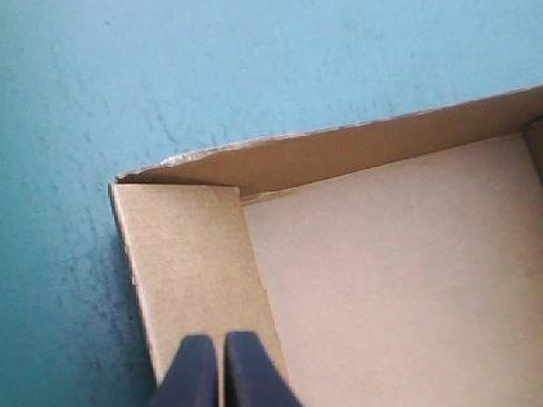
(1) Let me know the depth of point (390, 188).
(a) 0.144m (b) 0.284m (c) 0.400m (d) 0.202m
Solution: (c)
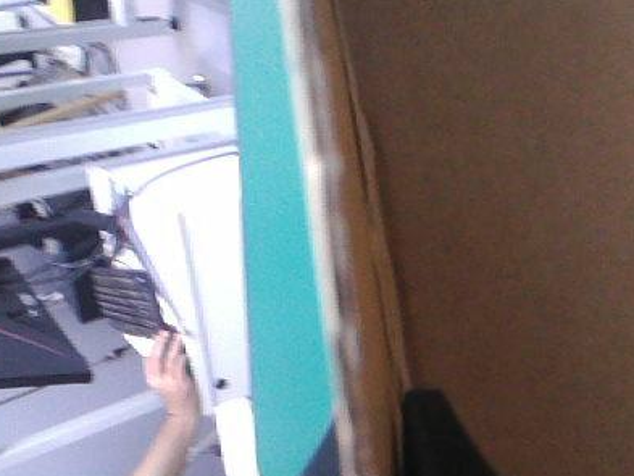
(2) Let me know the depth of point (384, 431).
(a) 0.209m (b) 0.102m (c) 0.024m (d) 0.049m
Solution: (b)
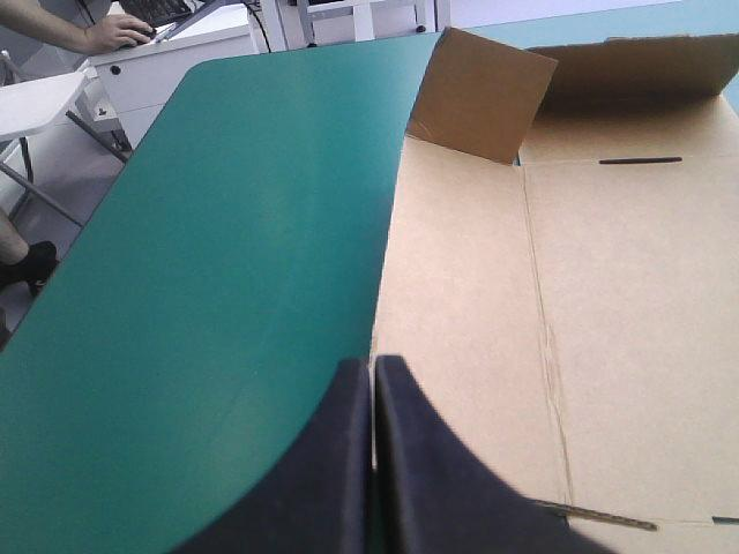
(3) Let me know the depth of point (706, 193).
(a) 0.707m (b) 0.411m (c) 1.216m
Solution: (b)
